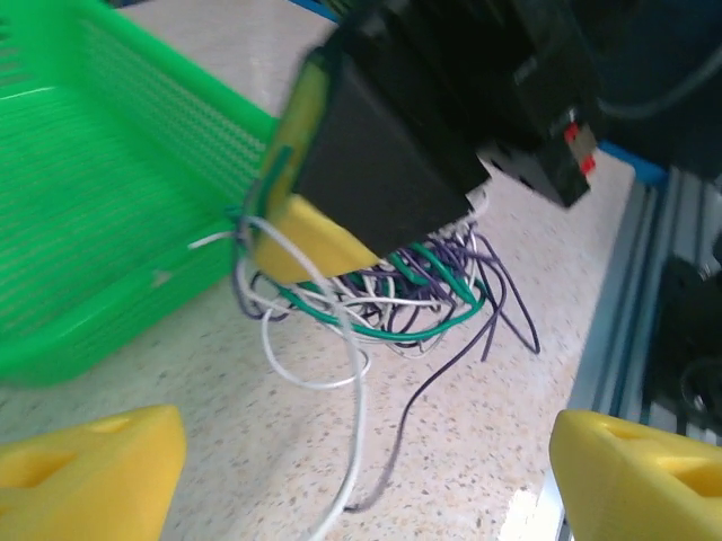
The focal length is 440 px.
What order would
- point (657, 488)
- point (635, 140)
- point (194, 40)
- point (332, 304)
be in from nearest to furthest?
point (657, 488), point (332, 304), point (194, 40), point (635, 140)

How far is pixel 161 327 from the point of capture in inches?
12.44

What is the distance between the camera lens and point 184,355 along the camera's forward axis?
30.6cm

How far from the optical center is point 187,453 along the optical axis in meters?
0.268

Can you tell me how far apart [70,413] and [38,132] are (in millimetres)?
286

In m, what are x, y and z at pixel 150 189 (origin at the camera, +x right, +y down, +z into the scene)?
(-0.188, -0.072, 0.390)

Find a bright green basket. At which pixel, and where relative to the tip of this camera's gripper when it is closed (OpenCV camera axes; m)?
[102,225], offset (-0.213, -0.070, 0.263)

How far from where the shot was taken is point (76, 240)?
0.342 meters

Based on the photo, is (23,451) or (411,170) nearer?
(23,451)

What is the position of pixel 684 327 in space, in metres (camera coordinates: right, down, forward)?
(0.290, 0.052, 0.390)

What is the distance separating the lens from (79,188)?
0.375 metres

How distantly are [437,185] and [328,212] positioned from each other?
0.033m

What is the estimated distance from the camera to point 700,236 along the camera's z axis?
519 mm

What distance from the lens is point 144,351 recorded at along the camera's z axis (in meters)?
0.303

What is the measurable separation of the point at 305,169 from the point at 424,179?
3.5cm

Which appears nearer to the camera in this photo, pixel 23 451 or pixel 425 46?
pixel 23 451

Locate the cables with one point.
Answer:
(395, 310)

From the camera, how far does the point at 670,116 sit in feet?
1.896

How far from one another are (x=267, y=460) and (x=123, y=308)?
129mm

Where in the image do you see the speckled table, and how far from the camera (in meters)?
(474,451), 0.302 meters
